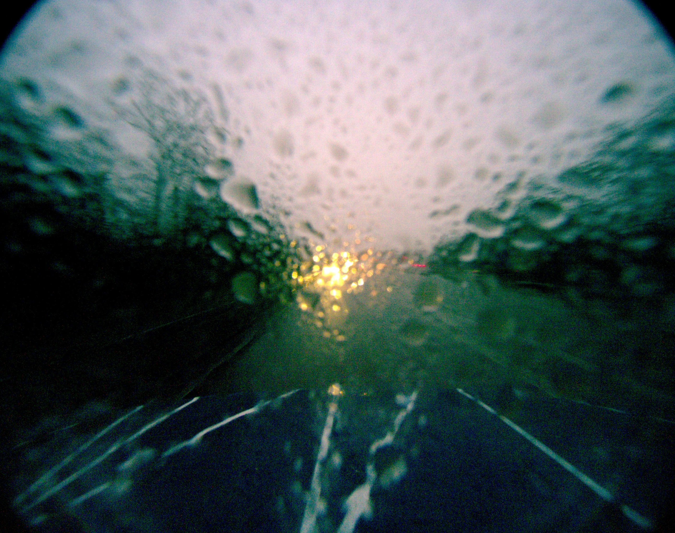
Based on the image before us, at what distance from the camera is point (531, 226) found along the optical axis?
40778 mm

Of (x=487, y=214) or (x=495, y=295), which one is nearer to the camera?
(x=495, y=295)

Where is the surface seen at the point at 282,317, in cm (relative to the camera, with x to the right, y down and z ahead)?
(-188, 162, 797)

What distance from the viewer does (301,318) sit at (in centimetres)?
782

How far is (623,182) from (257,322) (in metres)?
53.4

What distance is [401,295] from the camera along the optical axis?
1255cm

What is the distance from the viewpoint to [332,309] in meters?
8.85

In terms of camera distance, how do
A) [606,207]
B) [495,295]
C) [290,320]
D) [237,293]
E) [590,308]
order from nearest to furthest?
[590,308], [290,320], [495,295], [237,293], [606,207]

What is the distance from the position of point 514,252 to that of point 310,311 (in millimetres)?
33410

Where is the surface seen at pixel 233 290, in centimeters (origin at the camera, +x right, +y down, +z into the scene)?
(-820, 166, 1839)

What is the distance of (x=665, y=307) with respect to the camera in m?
3.63

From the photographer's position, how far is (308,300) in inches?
465

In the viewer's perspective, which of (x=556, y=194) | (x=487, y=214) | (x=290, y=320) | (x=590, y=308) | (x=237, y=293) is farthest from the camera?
(x=487, y=214)

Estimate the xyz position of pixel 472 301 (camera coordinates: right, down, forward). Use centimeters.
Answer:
(575, 138, 1021)

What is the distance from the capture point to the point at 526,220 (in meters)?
42.5

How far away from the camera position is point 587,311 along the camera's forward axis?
4753 mm

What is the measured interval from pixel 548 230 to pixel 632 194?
12.1 m

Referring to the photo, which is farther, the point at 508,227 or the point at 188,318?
the point at 508,227

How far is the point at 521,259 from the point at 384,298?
28723mm

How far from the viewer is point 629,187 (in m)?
29.2

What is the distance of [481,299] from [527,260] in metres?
26.6

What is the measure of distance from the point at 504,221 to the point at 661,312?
49.6 metres

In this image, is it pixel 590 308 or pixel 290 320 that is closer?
pixel 590 308
